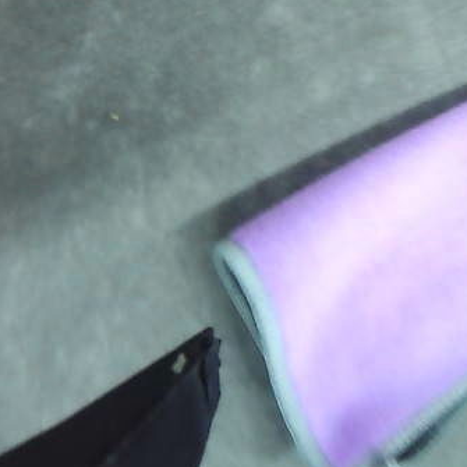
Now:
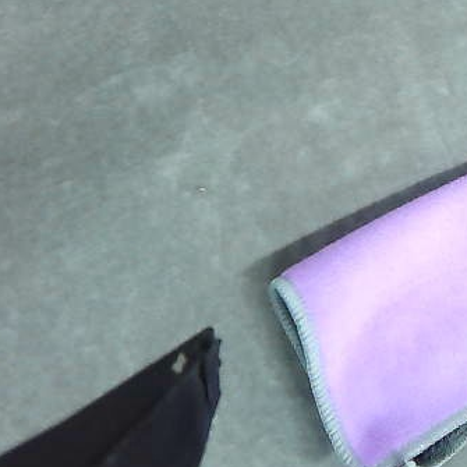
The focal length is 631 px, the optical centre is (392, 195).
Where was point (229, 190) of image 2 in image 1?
[154, 118]
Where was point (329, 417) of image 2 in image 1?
[293, 412]
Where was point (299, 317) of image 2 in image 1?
[253, 292]
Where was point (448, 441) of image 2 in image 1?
[434, 426]
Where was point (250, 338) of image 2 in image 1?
[188, 316]
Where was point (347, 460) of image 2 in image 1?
[314, 461]
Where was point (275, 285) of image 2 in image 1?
[222, 251]
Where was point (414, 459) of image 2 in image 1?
[396, 456]
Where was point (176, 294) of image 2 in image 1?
[82, 264]
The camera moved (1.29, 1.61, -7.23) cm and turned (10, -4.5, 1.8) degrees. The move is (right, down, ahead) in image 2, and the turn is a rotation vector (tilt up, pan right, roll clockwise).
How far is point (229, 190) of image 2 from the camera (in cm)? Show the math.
Match in image 1: (154, 118)
Lens distortion: small
Corrected for the turn = (154, 118) rotated by (-10, 4.5, -1.8) degrees = (210, 236)
Disparity in y = 236 - 190 = 46 px
Pixels from centre = 236 - 195 = 41 px
Depth = (focal length * move down - pixels from centre * move ahead) / disparity = (631 * 1.61 - 41 * (-7.23)) / 46 = (1015.91 - (-296.43)) / 46 = 1312.34 / 46 = 28.5 cm
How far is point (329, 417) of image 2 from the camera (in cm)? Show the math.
Match in image 1: (293, 412)
Lens distortion: small
Corrected for the turn = (293, 412) rotated by (-10, 4.5, -1.8) degrees = (347, 544)
Disparity in y = 544 - 417 = 127 px
Pixels from centre = 544 - 195 = 349 px
Depth = (focal length * move down - pixels from centre * move ahead) / disparity = (631 * 1.61 - 349 * (-7.23)) / 127 = (1015.91 - (-2523.27)) / 127 = 3539.18 / 127 = 27.9 cm
